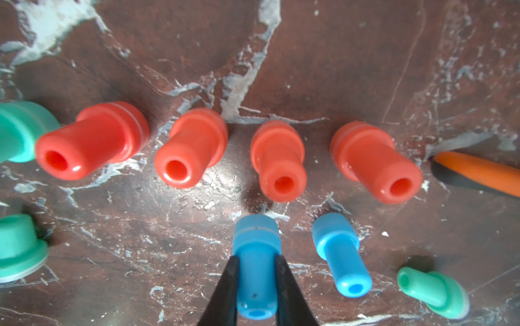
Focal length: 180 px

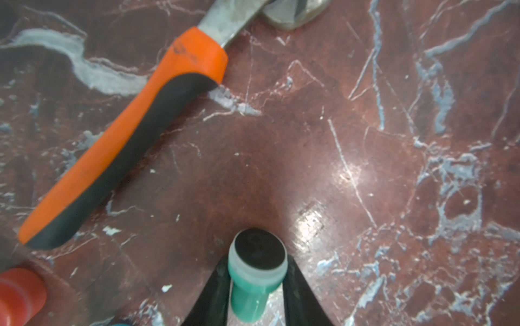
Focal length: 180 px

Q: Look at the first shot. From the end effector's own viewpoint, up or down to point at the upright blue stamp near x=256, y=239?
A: Up.
